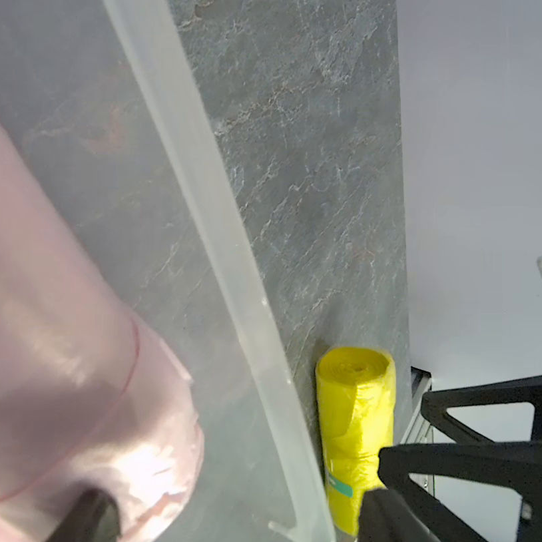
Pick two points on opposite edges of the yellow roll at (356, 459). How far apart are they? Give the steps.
Real span ≈ 13.1 cm
Edges: (356, 347), (356, 535)
Span in pixels = 535 - 347 = 188 px
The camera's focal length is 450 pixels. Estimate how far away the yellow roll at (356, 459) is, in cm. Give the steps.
Depth = focal length * real span / span in pixels = 450 * 13.1 / 188 = 31.4 cm
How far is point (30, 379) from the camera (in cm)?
8.1
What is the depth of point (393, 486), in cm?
18.1
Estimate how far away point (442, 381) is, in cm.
55.5
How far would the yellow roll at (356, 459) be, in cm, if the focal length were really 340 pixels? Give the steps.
Depth = focal length * real span / span in pixels = 340 * 13.1 / 188 = 23.7 cm
